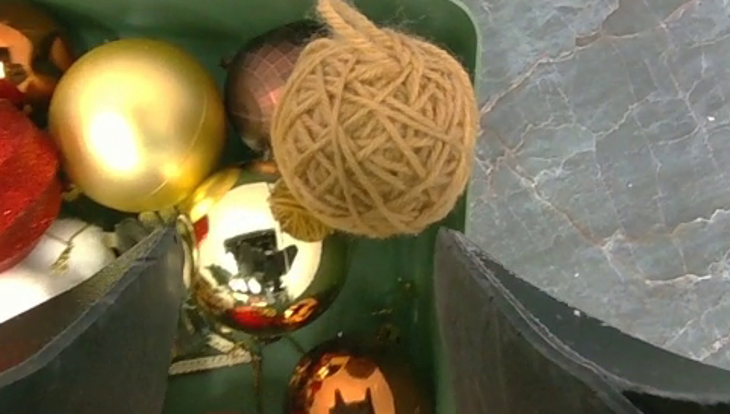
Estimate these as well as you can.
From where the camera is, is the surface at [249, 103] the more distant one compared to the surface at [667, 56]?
no

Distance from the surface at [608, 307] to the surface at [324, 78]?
Best guess: 15.1 cm.

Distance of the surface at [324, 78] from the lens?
Looks like 16.8 cm.

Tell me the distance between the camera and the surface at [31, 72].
Approximately 20.1 cm.

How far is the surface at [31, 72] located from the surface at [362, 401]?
About 14.8 cm apart.

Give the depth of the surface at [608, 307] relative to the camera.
Depth: 25.4 cm.

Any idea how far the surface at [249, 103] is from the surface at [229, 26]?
It comes to 3.9 cm.

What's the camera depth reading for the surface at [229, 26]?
That's 22.8 cm.

